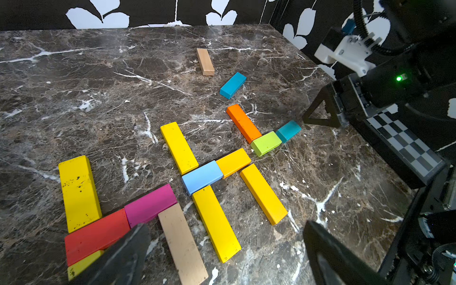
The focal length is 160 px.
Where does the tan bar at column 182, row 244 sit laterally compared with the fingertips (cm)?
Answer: left 5.1 cm
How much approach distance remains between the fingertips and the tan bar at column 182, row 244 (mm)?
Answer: 60 mm
